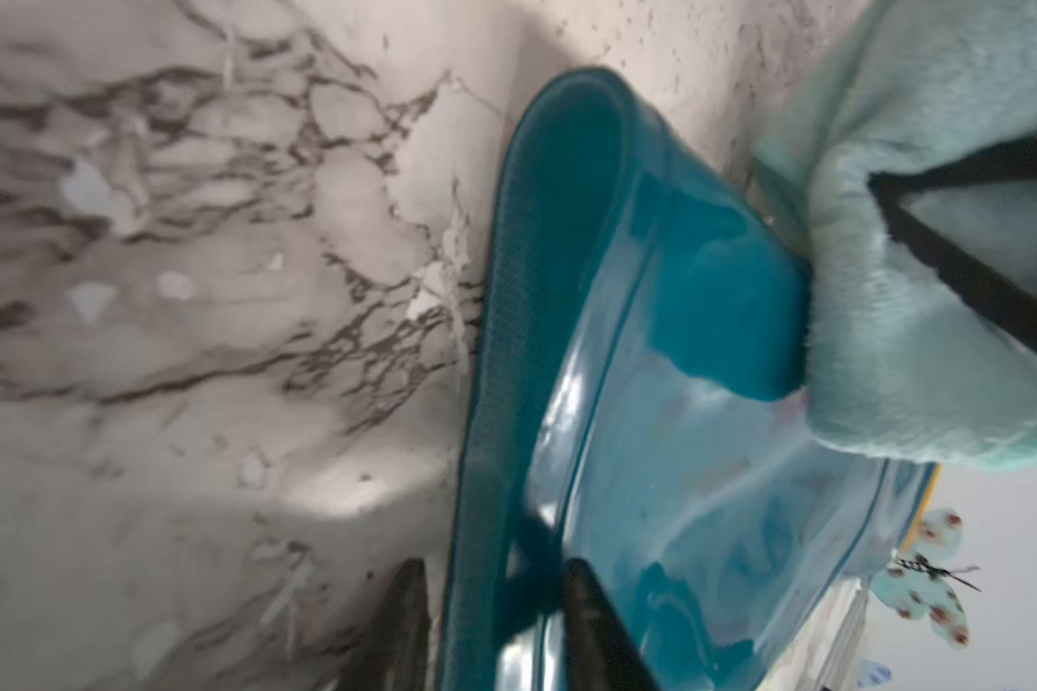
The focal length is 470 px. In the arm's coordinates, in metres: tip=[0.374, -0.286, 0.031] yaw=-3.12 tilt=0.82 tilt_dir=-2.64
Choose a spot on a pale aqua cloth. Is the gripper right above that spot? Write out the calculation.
Pale aqua cloth: at (999, 36)
Going straight down, the gripper lands at: (486, 577)
Gap right in the image ≈ 0.116 m
Gap up in the image ≈ 0.111 m
Image right, in the arm's axes = (cos(yaw), sin(yaw)) = (cos(-3.12), sin(-3.12)) = (-1.000, -0.022)
Image up, in the arm's axes = (-sin(yaw), cos(yaw)) = (0.022, -1.000)
Move = gap right × image right + gap up × image up = 0.116 × (-1.000, -0.022) + 0.111 × (0.022, -1.000) = (-0.114, -0.114) m
Target = tip + move = (0.374, -0.286) + (-0.114, -0.114) = (0.260, -0.400) m
Length of the move = √((-0.114)² + (-0.114)²) = 0.161 m
Lined up (within 0.02 m)? 0.161 ≥ 0.02, so no
